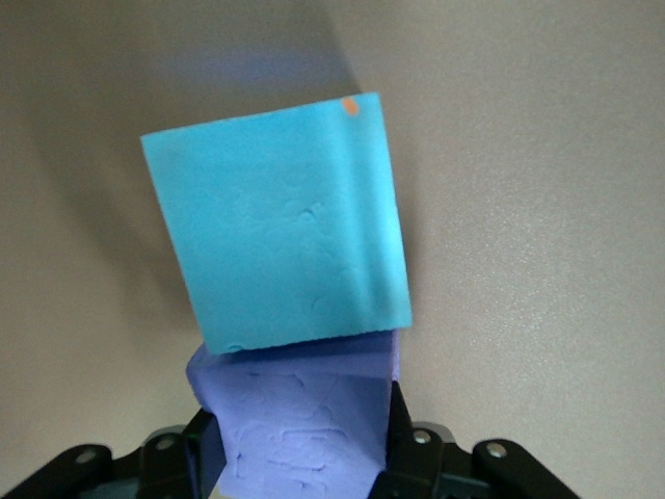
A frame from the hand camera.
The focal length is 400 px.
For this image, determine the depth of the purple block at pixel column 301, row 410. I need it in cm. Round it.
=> 12 cm.
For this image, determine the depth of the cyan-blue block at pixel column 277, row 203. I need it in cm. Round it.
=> 10 cm.
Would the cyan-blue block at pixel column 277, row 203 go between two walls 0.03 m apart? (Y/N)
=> N.
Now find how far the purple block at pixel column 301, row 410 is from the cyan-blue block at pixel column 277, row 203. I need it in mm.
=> 65 mm.
